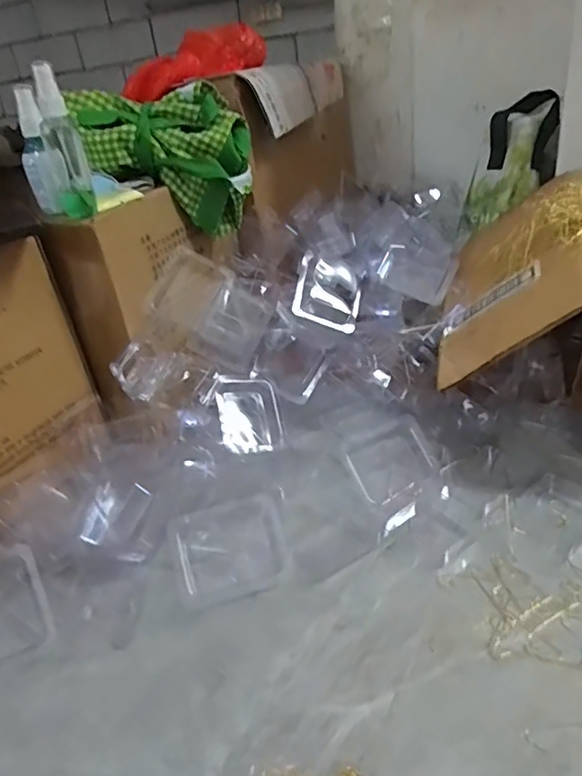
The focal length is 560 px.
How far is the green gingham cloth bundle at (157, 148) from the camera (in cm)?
67.0
